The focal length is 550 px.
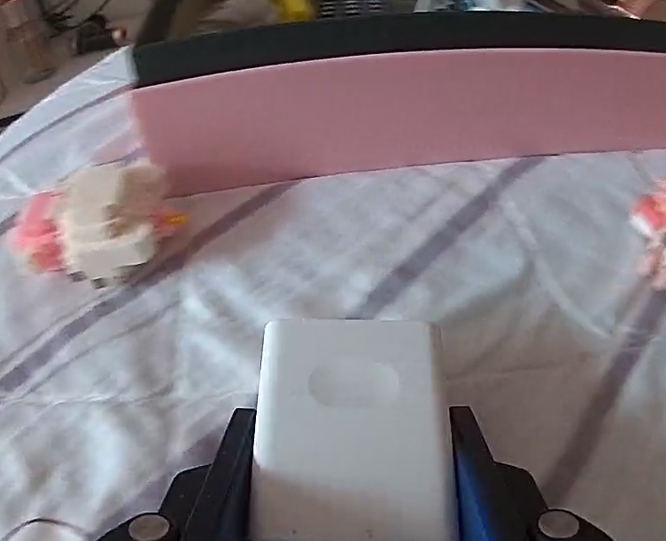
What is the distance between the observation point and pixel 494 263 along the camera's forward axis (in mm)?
159

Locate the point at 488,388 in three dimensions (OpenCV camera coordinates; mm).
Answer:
(38, 29, 129)

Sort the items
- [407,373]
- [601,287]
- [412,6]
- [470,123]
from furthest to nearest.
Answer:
[412,6] > [470,123] > [601,287] > [407,373]

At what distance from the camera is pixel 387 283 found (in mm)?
155

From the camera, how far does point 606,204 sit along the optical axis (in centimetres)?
17.7

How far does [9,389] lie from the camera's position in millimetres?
134

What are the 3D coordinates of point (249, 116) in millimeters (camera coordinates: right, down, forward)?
(-28, -51, 176)

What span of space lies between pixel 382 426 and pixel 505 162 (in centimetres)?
13.2

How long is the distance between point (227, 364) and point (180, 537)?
69mm

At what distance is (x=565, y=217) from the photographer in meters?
0.17

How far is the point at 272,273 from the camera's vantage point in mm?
161

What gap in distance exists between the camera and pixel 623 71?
176mm

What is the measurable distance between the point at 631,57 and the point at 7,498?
0.24 m

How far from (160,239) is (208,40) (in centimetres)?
6.7

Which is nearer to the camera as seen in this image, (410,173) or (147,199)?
(147,199)

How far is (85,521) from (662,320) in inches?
6.44

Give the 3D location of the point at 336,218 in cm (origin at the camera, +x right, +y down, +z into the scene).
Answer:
(0.1, -1.7, 17.7)

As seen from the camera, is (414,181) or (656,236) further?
(414,181)

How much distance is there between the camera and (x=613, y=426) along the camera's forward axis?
0.12 m

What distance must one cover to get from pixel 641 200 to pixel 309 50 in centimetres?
12.1

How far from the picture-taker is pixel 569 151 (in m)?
0.20

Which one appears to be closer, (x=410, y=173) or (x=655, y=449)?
(x=655, y=449)

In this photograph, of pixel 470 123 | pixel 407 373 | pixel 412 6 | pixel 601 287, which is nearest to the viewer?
pixel 407 373
